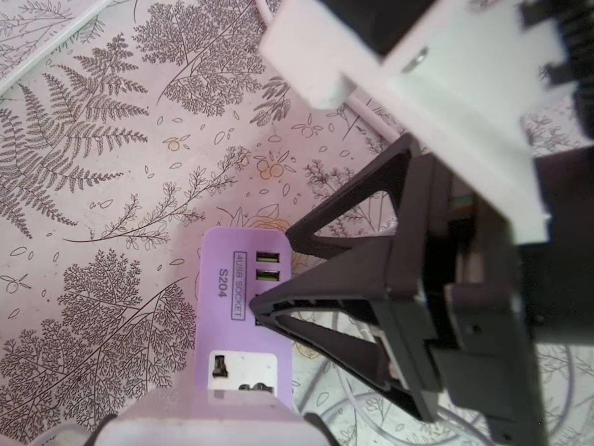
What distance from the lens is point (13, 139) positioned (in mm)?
186

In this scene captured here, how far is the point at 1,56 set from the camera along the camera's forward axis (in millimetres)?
201

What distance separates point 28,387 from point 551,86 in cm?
24.1

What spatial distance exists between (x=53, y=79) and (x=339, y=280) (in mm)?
236

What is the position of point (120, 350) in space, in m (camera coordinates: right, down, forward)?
(-0.099, 0.067, 0.167)

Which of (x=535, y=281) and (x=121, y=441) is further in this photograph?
(x=535, y=281)

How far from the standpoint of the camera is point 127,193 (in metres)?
0.195

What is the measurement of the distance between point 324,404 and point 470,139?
149mm

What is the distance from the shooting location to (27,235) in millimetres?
171

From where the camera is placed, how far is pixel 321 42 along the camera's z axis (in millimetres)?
94

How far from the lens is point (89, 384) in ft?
0.518

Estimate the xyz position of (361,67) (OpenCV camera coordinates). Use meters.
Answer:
(0.015, -0.037, 0.093)

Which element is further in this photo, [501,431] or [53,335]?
[53,335]

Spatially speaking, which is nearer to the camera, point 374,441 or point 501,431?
point 501,431

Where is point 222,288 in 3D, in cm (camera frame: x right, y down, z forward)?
(-3.9, 3.1, 16.4)

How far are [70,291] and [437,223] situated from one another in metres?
0.185

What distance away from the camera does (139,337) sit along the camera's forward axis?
0.565ft

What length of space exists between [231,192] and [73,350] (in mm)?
130

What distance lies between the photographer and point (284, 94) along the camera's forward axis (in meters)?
0.247

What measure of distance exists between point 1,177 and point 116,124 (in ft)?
0.265

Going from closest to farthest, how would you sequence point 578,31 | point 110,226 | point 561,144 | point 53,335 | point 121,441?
point 121,441 → point 578,31 → point 53,335 → point 110,226 → point 561,144

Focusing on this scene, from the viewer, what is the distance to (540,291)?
108 millimetres

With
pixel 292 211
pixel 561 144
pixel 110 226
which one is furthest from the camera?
pixel 561 144
